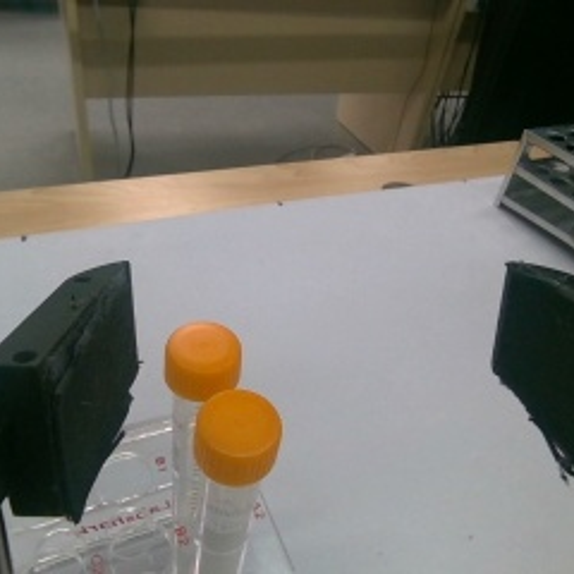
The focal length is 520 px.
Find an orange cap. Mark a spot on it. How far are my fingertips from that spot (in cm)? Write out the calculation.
Where the fingertips would meet: pixel (309, 296), depth ≈ 11.2 cm
Orange cap: pixel (235, 443), depth ≈ 11.9 cm
Ahead = object depth − fingertip depth = 11.9 − 11.2 = 0.7 cm
Right of the fingertips ≈ -1.6 cm
Down from the fingertips ≈ 3.4 cm
Straight-line distance = √(ahead² + right² + down²) = √(0.7² + (-1.6)² + 3.4²) = 3.8 cm
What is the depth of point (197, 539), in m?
0.153
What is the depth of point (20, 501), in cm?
7.1
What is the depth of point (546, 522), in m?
0.242
